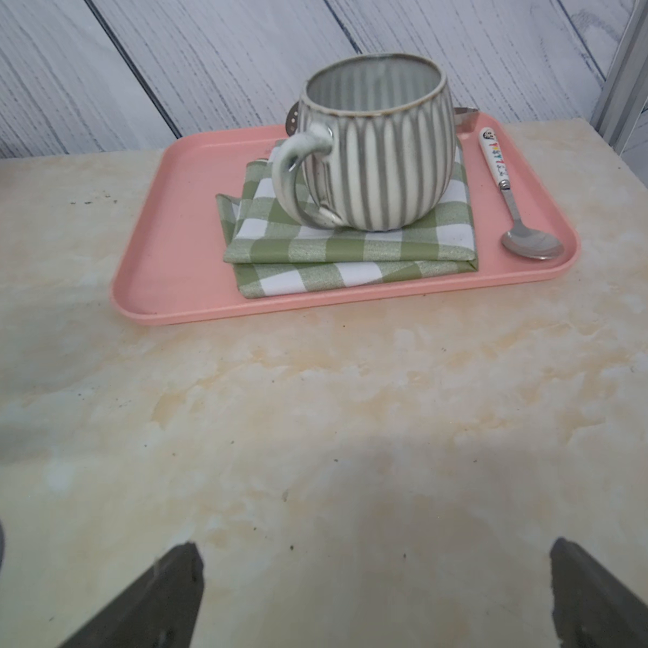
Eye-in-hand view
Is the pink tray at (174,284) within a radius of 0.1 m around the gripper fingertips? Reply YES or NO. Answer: NO
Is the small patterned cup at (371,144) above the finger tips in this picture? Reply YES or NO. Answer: YES
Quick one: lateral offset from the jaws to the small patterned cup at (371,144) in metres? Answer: left by 0.005 m
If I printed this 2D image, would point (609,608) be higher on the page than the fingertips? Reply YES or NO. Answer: NO
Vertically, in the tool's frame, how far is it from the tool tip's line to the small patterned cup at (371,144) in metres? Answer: up by 0.090 m
